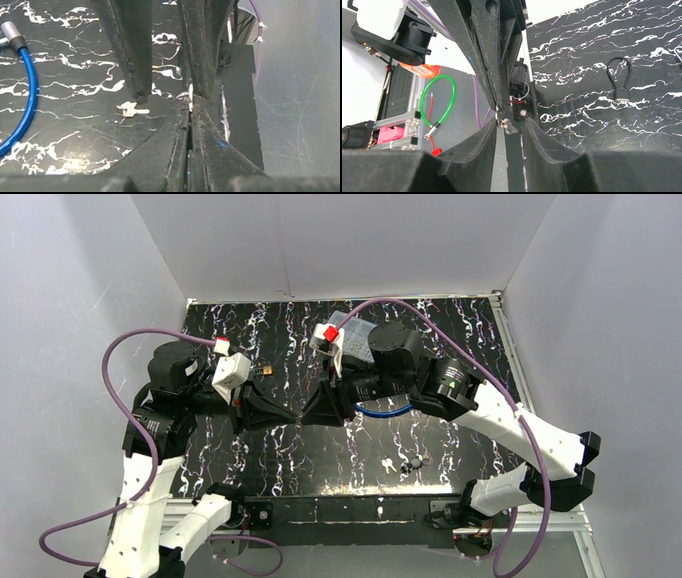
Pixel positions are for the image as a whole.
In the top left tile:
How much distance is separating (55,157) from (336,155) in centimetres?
43.3

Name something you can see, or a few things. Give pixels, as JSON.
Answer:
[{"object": "blue cable lock", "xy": [12, 41]}]

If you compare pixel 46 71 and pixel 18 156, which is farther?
pixel 46 71

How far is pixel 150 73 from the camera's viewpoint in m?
0.166

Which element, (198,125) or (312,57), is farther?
(312,57)

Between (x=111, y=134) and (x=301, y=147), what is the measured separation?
29.9 cm

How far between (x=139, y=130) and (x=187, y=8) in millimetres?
443

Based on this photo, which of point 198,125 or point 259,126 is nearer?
point 198,125

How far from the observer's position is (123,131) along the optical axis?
561 mm

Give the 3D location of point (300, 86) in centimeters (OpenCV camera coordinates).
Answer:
(23.4, -1.6, 62.9)

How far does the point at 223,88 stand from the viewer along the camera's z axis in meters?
0.614

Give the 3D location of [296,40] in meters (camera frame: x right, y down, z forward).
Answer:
(0.249, -0.109, 0.685)

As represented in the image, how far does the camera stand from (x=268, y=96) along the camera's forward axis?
24.17 inches

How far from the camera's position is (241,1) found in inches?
28.63

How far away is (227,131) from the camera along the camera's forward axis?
0.574 m

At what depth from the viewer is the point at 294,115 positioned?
0.598 meters

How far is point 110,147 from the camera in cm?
54.6

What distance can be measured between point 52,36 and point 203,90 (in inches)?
21.50
